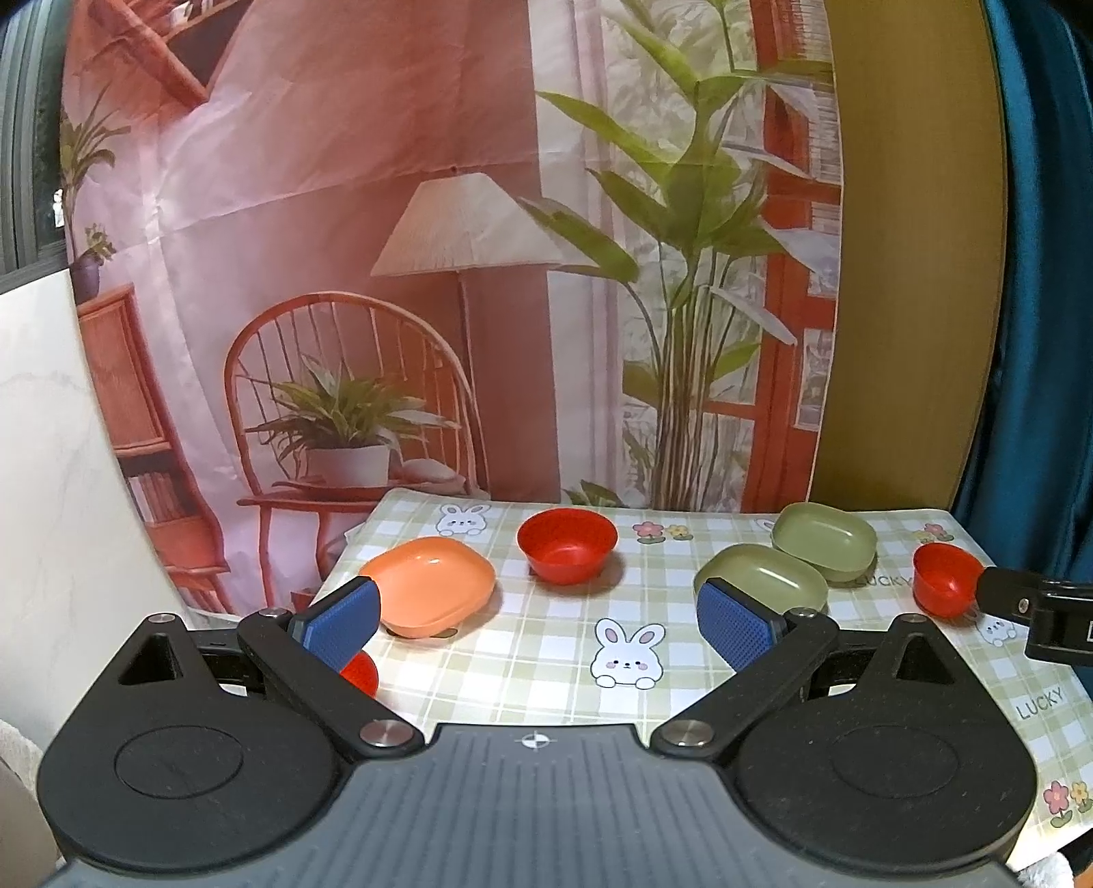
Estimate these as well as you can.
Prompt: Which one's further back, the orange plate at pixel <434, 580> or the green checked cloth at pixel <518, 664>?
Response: the orange plate

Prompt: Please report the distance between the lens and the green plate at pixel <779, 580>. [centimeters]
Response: 55.1 centimeters

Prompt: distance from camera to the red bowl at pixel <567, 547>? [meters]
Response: 0.644 meters

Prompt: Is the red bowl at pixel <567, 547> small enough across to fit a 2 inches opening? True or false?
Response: false

